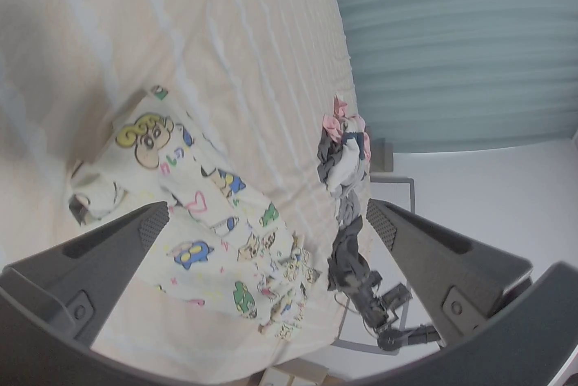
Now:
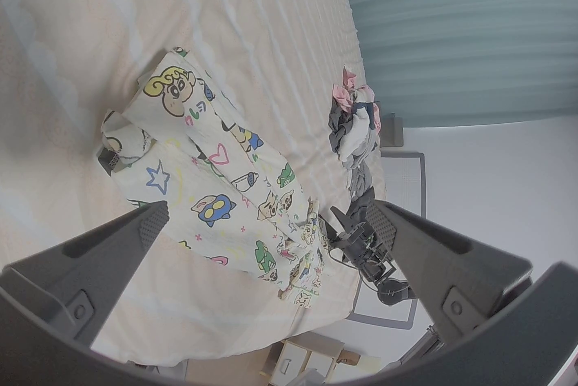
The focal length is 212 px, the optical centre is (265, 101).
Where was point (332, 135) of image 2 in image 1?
[320, 166]
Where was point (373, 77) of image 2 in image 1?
[366, 103]
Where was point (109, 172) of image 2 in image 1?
[80, 222]
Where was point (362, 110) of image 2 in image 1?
[351, 140]
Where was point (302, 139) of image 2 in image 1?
[289, 173]
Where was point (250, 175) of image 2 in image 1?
[230, 219]
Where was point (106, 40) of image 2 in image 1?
[79, 81]
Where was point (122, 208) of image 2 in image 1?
hidden
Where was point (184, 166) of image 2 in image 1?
hidden
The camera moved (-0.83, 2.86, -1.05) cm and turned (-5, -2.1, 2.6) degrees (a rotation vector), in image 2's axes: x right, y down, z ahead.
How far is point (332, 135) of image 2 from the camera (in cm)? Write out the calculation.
In image 1: (320, 166)
Lens distortion: small
Corrected for the turn = (320, 166) rotated by (5, 2.1, -2.6) degrees = (330, 144)
Disparity in y = 144 - 135 = 9 px, too small to triangulate
Depth by eye: about 59.5 cm
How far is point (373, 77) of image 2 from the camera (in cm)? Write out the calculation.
In image 1: (366, 103)
Lens distortion: too large to triangulate
Depth by eye: about 164.7 cm
